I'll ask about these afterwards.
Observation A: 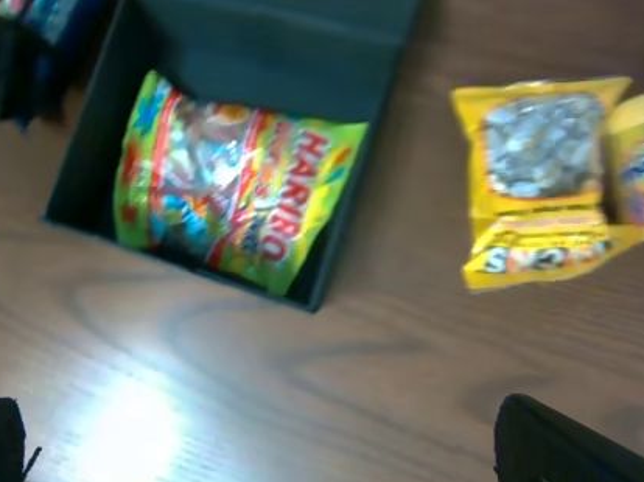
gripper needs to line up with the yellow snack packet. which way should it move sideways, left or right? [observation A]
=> Right.
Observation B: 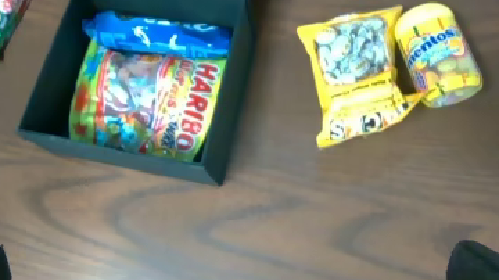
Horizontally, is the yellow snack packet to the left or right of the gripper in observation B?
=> Right.
